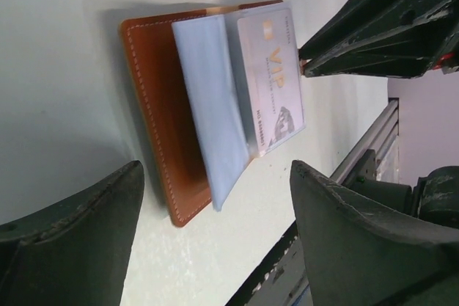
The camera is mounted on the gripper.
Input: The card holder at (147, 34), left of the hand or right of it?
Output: Left
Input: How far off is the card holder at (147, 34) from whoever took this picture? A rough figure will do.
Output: 140 mm
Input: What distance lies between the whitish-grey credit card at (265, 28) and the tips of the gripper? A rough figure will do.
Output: 103 mm
